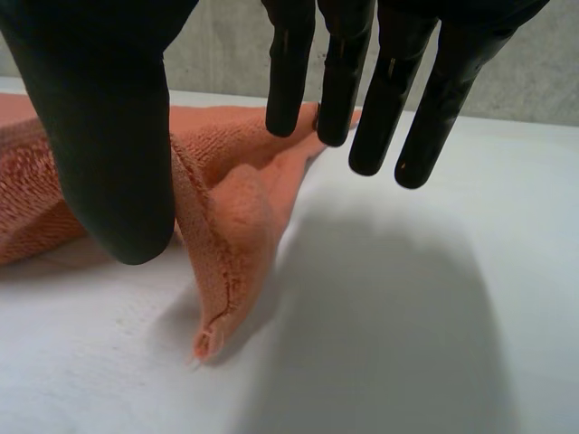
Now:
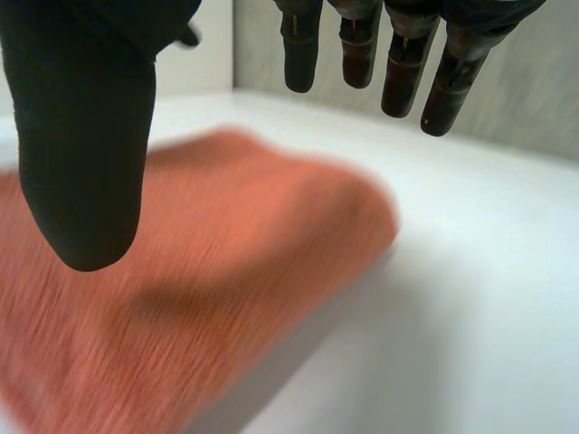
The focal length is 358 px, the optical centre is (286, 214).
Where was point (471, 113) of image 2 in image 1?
[203, 68]
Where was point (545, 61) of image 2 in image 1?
[238, 18]
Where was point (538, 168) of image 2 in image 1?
[251, 103]
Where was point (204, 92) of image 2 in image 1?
out of view
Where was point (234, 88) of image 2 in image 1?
out of view
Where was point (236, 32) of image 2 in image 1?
out of view
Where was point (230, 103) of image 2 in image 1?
out of view
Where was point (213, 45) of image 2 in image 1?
out of view
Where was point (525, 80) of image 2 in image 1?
[230, 36]
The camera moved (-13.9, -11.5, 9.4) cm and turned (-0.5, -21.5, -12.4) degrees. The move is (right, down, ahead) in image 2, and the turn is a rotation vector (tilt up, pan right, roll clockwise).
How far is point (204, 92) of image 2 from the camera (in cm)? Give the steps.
Match in image 1: out of view, so can't triangulate
Depth by eye ≈ 81.7 cm
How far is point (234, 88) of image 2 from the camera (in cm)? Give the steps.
Match in image 1: out of view, so can't triangulate
Depth by eye ≈ 87.9 cm
